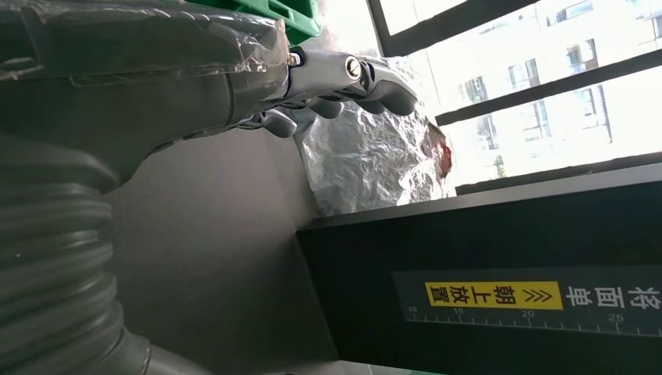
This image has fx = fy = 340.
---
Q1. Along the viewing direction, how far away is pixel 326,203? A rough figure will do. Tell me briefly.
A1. About 40cm from the camera.

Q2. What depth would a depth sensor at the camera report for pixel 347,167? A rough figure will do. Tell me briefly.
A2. I'd say 41cm.

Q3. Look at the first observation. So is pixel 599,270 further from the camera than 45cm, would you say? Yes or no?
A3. no

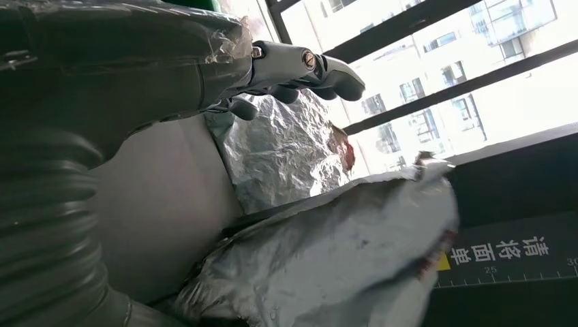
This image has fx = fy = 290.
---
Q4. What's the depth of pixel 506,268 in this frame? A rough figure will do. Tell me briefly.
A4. About 23cm from the camera.

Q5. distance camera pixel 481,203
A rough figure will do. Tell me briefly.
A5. Pixel 481,203 sits about 23cm away.

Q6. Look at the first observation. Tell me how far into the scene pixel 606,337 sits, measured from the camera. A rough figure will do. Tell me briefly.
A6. It's about 23cm away.

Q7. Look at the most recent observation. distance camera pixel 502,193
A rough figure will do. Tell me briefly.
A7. Estimated at 22cm.

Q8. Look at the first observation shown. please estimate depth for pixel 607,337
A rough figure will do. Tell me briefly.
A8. It's roughly 23cm from the lens.

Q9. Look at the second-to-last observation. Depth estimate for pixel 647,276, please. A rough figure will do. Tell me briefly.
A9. It's about 21cm away.

